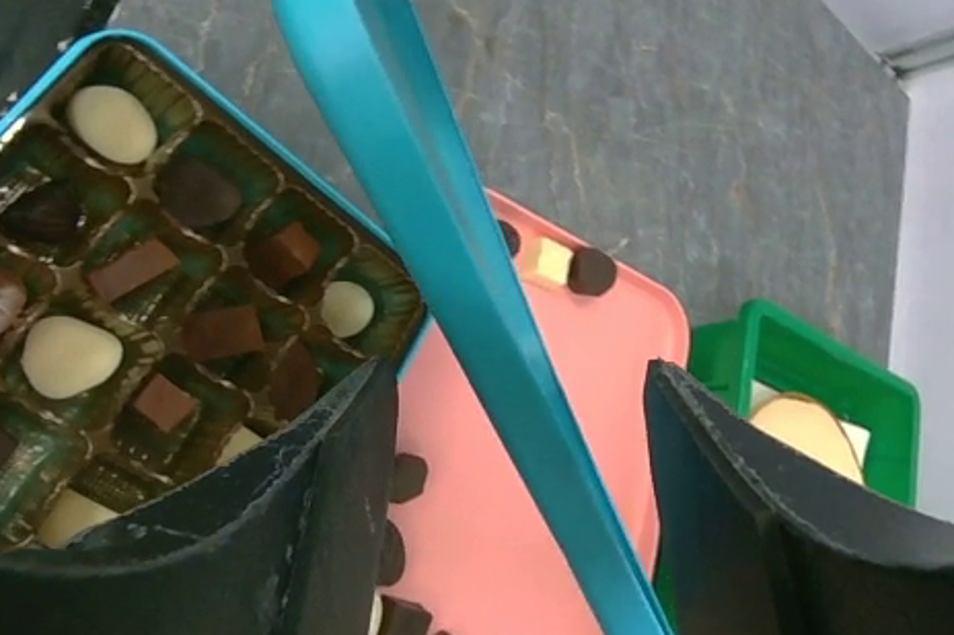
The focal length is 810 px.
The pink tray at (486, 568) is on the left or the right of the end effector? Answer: Left.
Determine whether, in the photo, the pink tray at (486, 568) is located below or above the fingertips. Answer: Below.
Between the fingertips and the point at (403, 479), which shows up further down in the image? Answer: The point at (403, 479).
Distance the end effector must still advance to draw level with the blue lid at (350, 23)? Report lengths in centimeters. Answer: 2.2 centimeters.
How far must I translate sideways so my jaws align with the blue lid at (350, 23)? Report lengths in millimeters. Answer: 24 millimeters to the left.
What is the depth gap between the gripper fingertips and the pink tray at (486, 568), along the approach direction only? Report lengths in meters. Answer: 0.082 meters.
